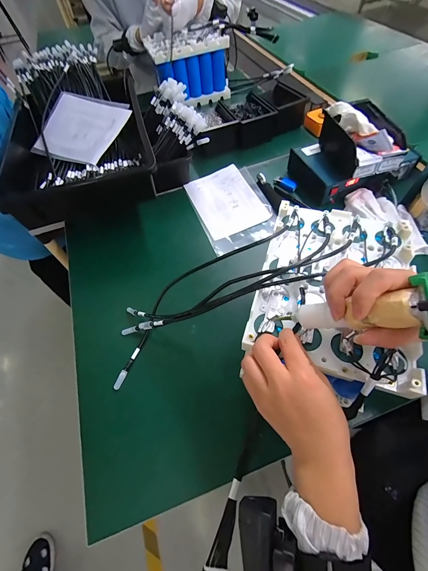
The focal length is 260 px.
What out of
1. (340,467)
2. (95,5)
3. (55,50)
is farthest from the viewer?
(95,5)

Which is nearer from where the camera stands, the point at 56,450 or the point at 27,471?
the point at 27,471

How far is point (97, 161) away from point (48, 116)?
0.225m

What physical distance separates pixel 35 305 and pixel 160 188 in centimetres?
169.8

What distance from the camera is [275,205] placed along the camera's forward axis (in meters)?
0.595

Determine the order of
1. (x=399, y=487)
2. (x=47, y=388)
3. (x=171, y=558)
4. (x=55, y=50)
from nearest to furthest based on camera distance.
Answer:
(x=399, y=487)
(x=55, y=50)
(x=171, y=558)
(x=47, y=388)

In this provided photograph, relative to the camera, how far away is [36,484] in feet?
4.492

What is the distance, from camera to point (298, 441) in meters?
0.223

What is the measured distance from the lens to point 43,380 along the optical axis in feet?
5.783

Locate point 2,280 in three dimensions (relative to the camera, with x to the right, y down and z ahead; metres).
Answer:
(-1.423, -0.035, 1.739)

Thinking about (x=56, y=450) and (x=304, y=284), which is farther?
(x=56, y=450)

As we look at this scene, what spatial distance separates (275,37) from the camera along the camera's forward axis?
2.899 ft

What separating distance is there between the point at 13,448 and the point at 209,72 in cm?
196.4

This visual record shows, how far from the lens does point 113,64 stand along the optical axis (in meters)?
1.012

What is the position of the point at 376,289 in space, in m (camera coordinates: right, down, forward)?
(0.124, 0.003, 0.197)

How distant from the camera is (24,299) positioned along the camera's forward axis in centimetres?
181.1

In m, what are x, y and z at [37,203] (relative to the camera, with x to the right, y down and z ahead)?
(-0.318, -0.149, 0.466)

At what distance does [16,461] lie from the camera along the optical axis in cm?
140.4

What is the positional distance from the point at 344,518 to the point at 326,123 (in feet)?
2.173

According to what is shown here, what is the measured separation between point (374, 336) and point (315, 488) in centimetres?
13.3

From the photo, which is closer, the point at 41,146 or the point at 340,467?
the point at 340,467

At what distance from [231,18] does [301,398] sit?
1.267m

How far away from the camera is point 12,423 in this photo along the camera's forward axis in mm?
1468
